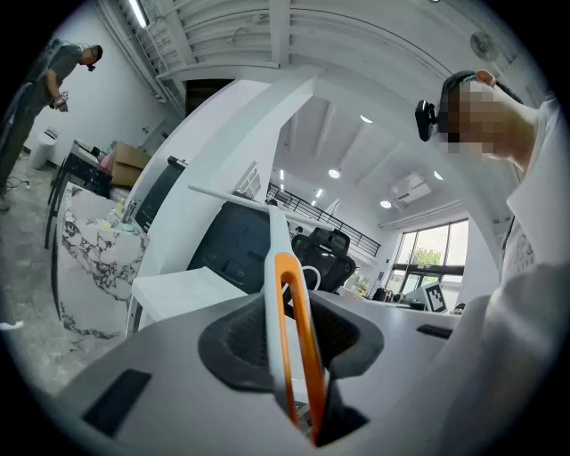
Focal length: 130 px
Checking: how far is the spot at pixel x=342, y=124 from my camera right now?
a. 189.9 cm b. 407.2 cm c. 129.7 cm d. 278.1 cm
b. 407.2 cm
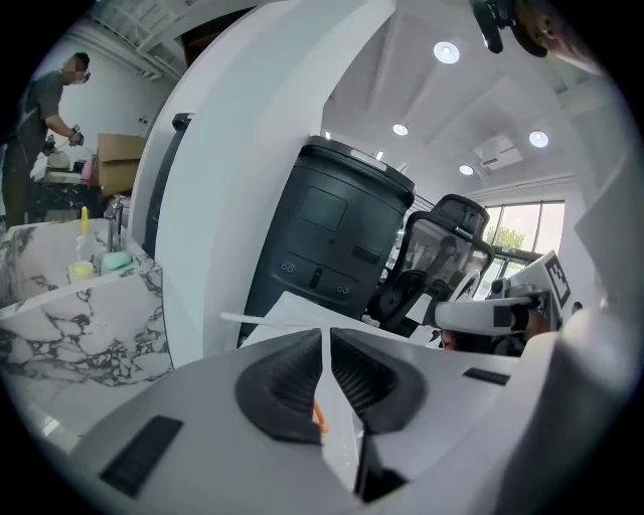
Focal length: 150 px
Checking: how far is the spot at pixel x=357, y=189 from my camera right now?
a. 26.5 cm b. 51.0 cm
b. 51.0 cm
